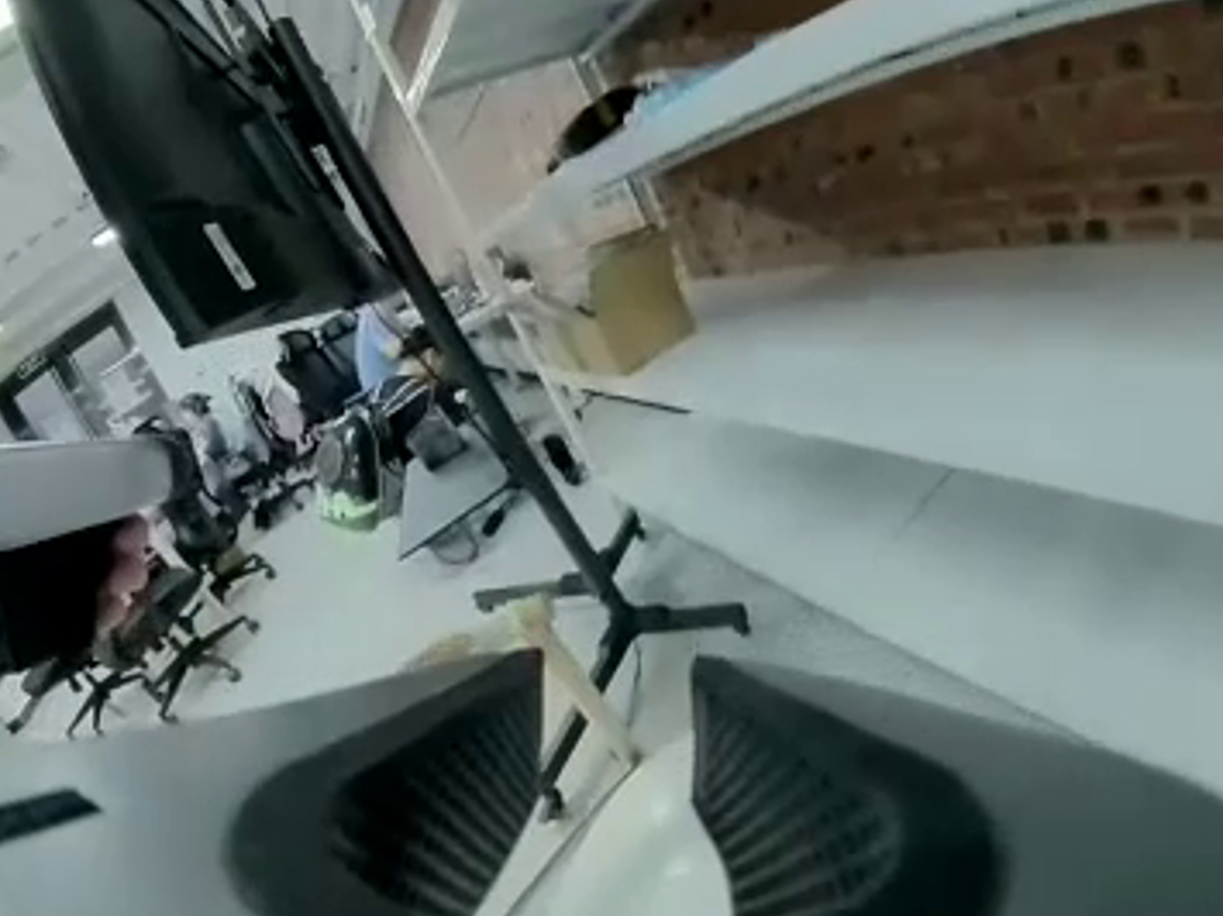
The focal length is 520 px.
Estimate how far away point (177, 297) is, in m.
0.303
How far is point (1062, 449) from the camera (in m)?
0.406
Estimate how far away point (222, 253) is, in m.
0.344
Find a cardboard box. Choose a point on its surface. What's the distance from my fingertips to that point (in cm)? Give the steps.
Where the fingertips would meet: pixel (586, 654), depth ≈ 10.7 cm
Cardboard box: pixel (632, 294), depth ≈ 104.9 cm
Ahead = object depth - fingertip depth = 104.9 - 10.7 = 94.2 cm
Right of the fingertips ≈ 3.4 cm
Down from the fingertips ≈ -29.0 cm
Total distance = √(ahead² + right² + down²) = √(94.2² + 3.4² + (-29.0)²) = 98.6 cm
